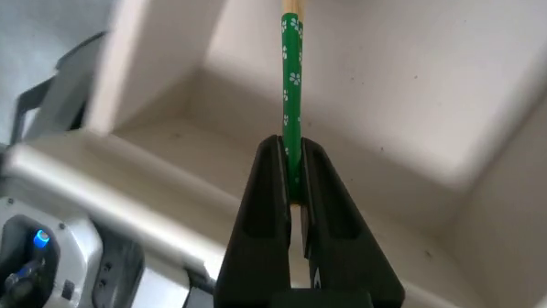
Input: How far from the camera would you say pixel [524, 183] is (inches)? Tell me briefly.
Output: The estimated depth of pixel [524, 183] from the camera is 10.2 in.
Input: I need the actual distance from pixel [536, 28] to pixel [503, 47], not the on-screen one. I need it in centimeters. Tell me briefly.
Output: In the real scene, pixel [536, 28] and pixel [503, 47] are separated by 2.8 cm, point to point.
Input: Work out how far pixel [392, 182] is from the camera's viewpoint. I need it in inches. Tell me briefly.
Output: The depth of pixel [392, 182] is 13.7 in.
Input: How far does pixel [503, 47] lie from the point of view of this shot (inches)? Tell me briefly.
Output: Pixel [503, 47] lies at roughly 11.4 in from the camera.
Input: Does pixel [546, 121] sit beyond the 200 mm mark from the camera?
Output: yes
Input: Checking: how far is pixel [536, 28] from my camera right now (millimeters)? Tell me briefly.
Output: Pixel [536, 28] has a depth from the camera of 280 mm.
